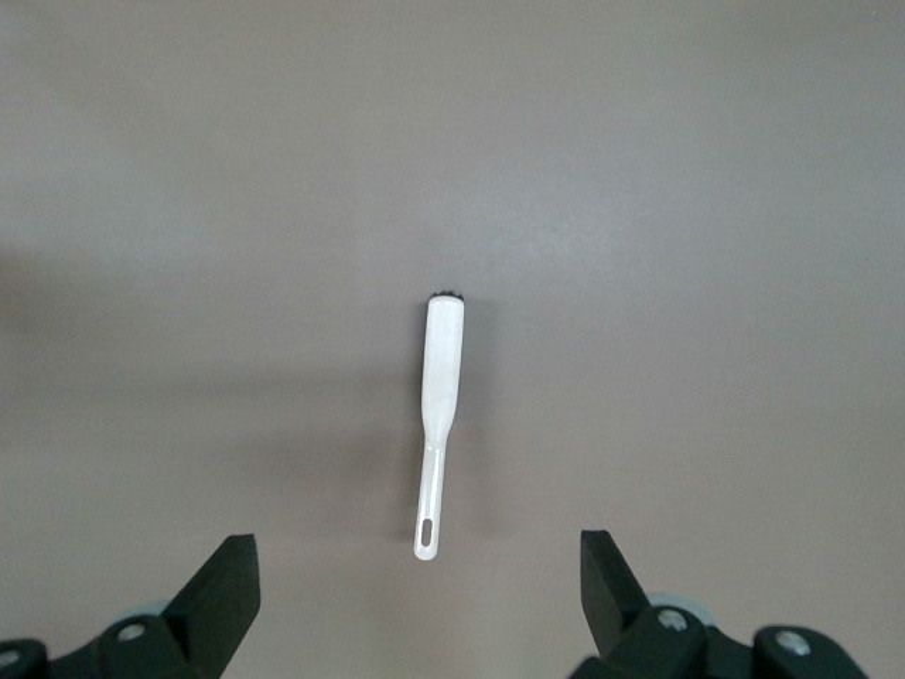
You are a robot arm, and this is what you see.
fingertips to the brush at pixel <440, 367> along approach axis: 420 millimetres
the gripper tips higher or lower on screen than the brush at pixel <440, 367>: lower
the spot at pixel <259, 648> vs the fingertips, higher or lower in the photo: lower
